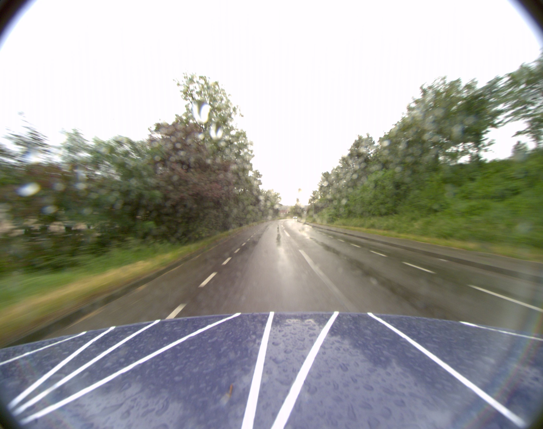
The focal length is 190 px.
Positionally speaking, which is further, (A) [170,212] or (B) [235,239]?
(B) [235,239]

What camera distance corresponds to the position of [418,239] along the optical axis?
9.87 meters

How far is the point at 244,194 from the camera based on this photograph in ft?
100

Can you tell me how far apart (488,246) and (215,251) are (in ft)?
36.9

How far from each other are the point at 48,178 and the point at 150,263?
3.53 meters

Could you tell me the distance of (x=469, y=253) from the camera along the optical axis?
22.2ft

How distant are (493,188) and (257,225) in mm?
24480

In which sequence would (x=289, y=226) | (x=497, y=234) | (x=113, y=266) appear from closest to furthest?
1. (x=113, y=266)
2. (x=497, y=234)
3. (x=289, y=226)

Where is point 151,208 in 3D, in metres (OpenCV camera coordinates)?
(-5.14, -0.36, 8.08)

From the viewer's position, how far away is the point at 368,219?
58.3 ft

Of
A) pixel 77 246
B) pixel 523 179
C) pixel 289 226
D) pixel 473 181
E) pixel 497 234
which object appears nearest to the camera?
pixel 77 246

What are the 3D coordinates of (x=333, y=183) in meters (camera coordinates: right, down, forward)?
(11.89, -6.45, 37.45)

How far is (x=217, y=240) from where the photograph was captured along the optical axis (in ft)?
36.6

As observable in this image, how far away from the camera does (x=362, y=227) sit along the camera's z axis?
57.2 ft

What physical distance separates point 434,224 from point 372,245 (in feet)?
11.5

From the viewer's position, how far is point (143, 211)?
8.04m

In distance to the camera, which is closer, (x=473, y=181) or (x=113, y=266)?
(x=113, y=266)

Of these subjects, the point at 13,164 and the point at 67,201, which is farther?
the point at 13,164

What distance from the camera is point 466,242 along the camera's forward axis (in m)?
7.85

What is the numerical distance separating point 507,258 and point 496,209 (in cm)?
396

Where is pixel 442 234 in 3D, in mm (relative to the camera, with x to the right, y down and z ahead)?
(7888, 839, 8833)

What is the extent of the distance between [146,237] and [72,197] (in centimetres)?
319

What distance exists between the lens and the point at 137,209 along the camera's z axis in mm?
7954
